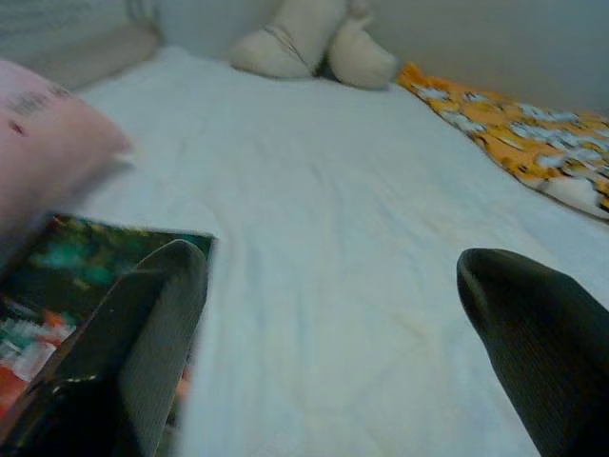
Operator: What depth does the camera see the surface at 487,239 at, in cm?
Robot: ~46 cm
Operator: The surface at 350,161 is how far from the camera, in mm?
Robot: ~616 mm
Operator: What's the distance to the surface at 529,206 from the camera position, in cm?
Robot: ~57 cm
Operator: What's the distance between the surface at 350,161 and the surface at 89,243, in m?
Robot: ~0.41 m
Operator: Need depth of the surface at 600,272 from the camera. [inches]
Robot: ~17 in
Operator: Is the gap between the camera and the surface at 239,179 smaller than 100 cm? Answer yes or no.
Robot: yes
